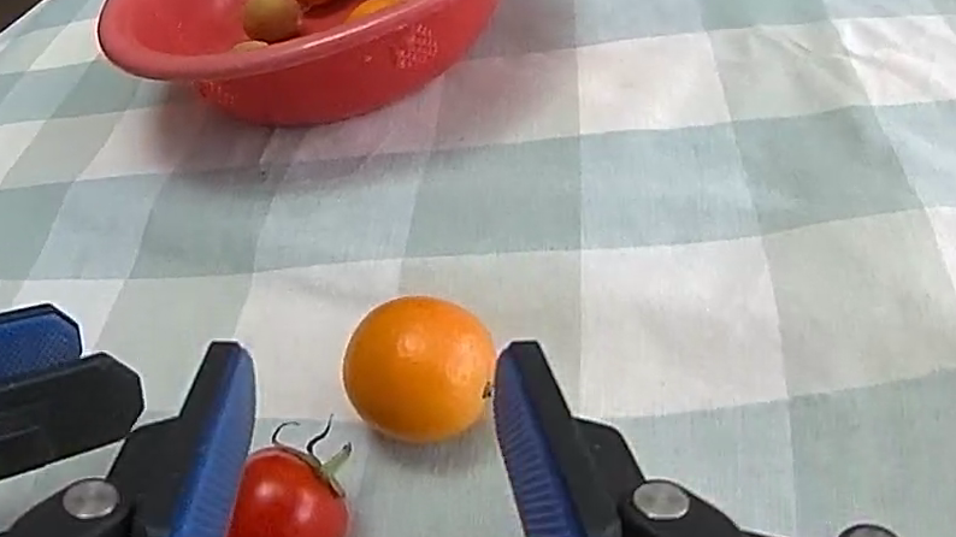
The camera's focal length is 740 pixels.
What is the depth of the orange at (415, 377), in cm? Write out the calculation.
True size ~ 3.5 cm
Opposite edges: (397, 438), (439, 298)
Size in pixels = sqrt((439 - 397)**2 + (438 - 298)**2) = 146 px
Depth = focal length * true size / size in pixels = 740 * 3.5 / 146 = 17.7 cm
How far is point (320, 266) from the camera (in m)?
0.234
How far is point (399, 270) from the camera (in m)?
0.223
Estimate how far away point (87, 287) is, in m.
0.262
